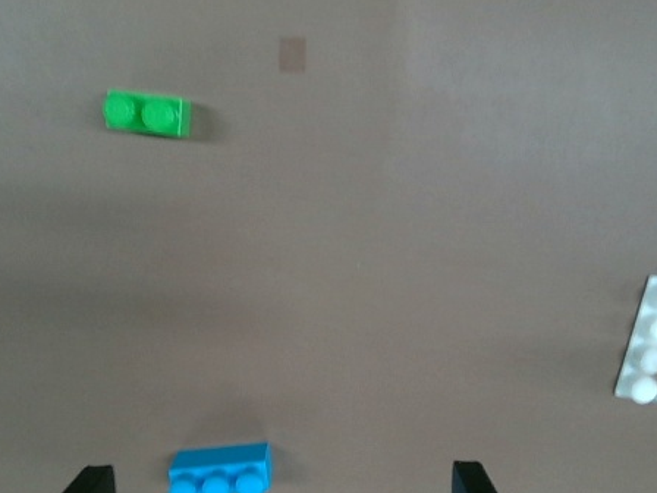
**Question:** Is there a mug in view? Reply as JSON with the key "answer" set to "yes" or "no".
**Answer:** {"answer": "no"}

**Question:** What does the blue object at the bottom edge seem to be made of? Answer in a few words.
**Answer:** Shiny hard plastic

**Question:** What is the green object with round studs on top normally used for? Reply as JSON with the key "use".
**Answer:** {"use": "building things by snapping it together with other toy bricks"}

**Question:** Quick one: depth of point 71,250? [millimetres] A rough figure will do. Spell it out.
**Answer:** five hundred thirty-six millimetres

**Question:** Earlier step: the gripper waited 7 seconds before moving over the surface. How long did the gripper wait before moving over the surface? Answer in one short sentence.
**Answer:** The gripper waited 7 seconds.

**Question:** distance from camera to the blue three-stud brick at 219,471? [millimetres] A rough figure will do. Spell it out.
**Answer:** five hundred forty millimetres

**Question:** What's the range from the camera to point 2,266? [millimetres] A rough figure will do. Spell it out.
**Answer:** five hundred thirty-seven millimetres

**Question:** What's the camera-distance offset of point 621,461 beyond point 656,35? [millimetres] A rough figure will do. Spell it out.
**Answer:** seventy-eight millimetres

